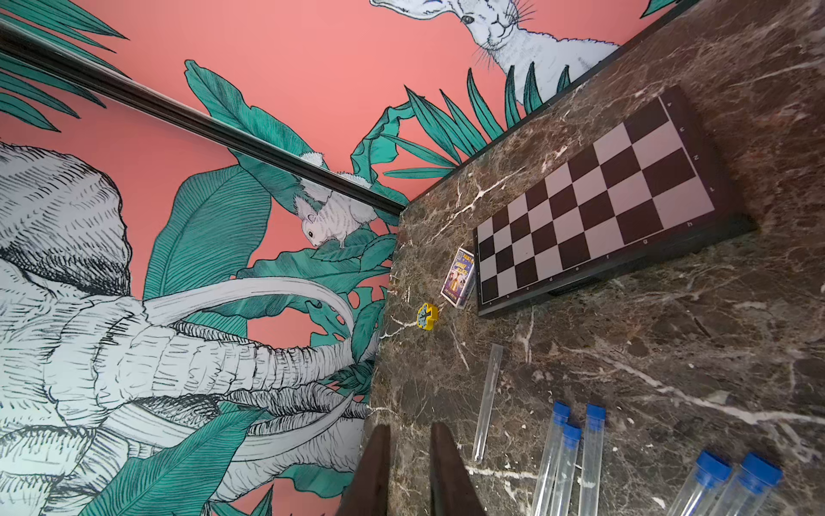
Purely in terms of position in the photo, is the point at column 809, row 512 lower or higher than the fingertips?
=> Lower
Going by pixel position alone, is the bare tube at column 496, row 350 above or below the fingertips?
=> Above
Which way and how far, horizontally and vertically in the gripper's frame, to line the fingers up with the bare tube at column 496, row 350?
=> Right: 4.8 in; down: 7.6 in
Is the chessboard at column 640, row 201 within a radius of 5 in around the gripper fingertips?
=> No
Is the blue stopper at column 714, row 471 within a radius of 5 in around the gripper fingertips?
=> No
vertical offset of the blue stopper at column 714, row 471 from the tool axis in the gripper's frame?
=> Down: 4.9 in
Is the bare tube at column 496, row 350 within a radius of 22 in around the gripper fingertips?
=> Yes
